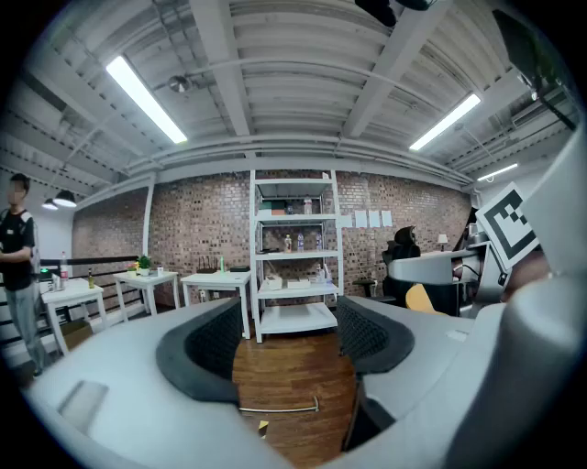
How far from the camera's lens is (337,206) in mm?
1494

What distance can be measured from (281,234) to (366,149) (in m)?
1.952

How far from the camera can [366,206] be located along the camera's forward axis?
7.275 feet

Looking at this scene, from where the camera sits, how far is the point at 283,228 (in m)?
2.000

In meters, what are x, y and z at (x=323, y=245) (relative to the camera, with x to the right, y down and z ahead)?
(0.426, 0.209, 2.053)

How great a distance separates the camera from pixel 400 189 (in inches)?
93.37

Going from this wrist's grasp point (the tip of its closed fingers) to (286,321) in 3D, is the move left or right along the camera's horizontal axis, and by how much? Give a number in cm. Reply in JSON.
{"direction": "left", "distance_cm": 10.5}

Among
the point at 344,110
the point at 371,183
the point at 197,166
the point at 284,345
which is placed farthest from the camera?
the point at 371,183

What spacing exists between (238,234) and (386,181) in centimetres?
280.2

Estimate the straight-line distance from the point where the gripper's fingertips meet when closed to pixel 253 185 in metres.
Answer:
1.468

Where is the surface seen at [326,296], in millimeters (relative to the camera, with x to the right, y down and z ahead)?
(480, 993, 2003)

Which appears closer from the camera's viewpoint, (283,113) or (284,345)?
(284,345)

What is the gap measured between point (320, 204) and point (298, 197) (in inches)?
14.06

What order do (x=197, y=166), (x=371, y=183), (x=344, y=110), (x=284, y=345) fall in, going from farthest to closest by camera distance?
(x=371, y=183)
(x=197, y=166)
(x=344, y=110)
(x=284, y=345)

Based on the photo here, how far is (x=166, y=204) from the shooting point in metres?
1.776

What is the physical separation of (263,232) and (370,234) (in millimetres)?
1735

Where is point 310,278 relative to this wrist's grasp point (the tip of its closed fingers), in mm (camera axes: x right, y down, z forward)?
(202, 578, 1696)

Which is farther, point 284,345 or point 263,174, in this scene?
point 263,174

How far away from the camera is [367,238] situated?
2.179m

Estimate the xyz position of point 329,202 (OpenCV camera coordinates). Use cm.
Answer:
(55.0, -46.1, 213.3)

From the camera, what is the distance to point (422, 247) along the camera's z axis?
2.332 meters

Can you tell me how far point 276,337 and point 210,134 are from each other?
2.945 metres

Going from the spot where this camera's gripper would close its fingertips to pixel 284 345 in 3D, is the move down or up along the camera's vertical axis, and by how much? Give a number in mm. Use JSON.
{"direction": "down", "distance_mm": 1168}

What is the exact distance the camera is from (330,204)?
2133mm

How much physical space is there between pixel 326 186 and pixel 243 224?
4.094 ft

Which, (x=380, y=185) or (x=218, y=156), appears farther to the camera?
(x=380, y=185)

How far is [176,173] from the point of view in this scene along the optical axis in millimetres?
1805
